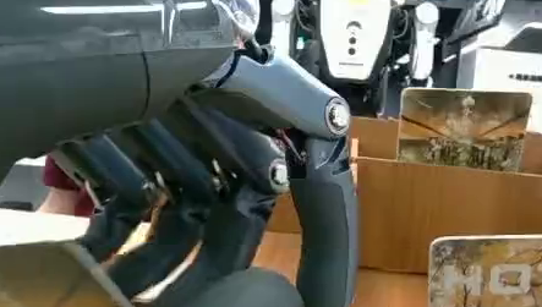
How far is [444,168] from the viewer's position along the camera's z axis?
0.617 ft

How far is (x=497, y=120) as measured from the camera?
0.183 meters

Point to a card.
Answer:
(31, 290)

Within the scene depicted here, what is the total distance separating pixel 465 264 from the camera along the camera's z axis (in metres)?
0.102

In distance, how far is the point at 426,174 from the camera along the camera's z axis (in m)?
0.190

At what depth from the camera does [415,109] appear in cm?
18.3

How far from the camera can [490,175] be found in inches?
7.32

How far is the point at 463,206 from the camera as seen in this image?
0.627 feet
